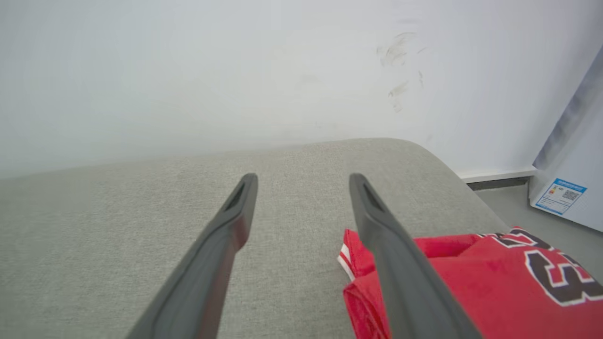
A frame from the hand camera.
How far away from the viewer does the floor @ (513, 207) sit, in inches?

27.3in.

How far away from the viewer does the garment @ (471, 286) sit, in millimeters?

160mm.

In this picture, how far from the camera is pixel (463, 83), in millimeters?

547mm.

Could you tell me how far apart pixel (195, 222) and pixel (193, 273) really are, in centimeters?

21.9cm.

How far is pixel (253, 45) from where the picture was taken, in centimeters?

46.8cm.

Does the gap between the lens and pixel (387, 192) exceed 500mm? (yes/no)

No.

